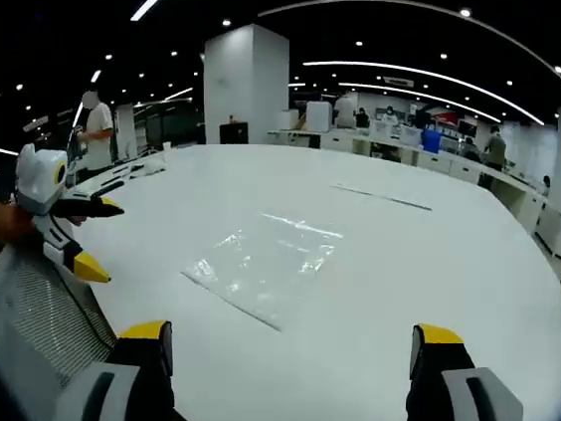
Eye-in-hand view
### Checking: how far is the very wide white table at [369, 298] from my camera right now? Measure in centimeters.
Seen from the camera, the very wide white table at [369, 298] lies at a depth of 22.5 cm.

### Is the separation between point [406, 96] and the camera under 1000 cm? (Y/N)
Y.

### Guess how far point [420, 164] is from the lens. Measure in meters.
Point [420, 164] is at a depth of 1.958 m.

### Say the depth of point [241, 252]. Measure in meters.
From the viewpoint of this photo, point [241, 252] is 0.318 m away.

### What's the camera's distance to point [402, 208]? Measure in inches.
The range from the camera to point [402, 208] is 18.2 in.

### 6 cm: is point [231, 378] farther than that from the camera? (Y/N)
Y.

